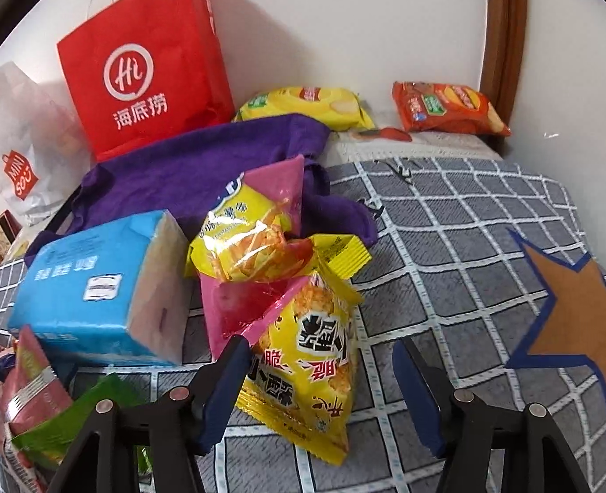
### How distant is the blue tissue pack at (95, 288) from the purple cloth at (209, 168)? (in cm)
21.5 cm

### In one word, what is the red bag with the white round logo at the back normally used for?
Carrying

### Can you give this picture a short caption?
Colourful packets on checked fabric

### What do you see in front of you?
Two black gripper jaws are in front of colourful packets, a blue pack, a purple cloth and a red bag, with a grey fabric with white grid lines beneath.

